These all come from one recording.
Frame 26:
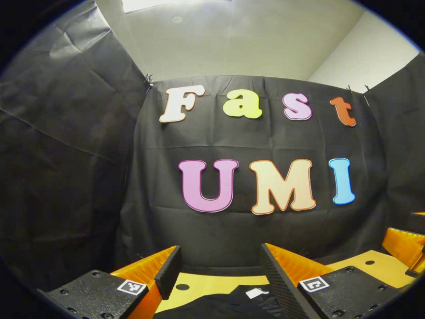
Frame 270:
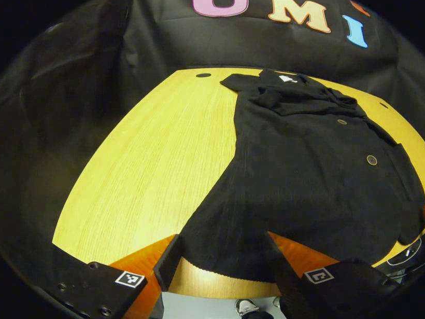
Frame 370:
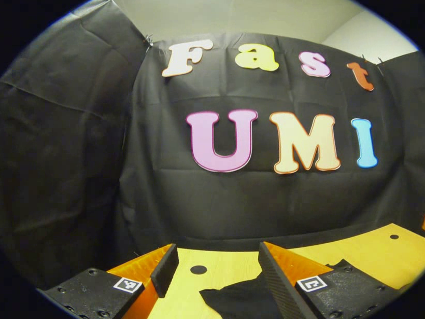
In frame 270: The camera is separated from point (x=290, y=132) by 23 cm.
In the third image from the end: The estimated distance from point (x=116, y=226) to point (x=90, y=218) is 22 cm.
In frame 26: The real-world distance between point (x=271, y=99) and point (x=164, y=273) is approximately 107 cm.
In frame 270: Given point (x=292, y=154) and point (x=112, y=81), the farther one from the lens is point (x=112, y=81).
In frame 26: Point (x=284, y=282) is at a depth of 7 cm.
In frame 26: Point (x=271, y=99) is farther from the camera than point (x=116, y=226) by 21 cm.
